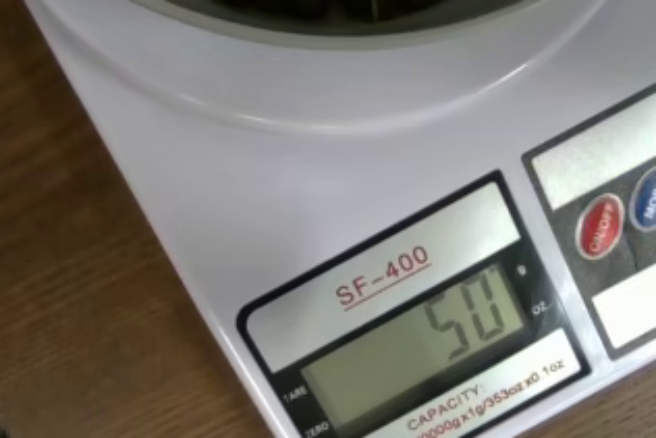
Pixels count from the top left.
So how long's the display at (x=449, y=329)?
51 millimeters
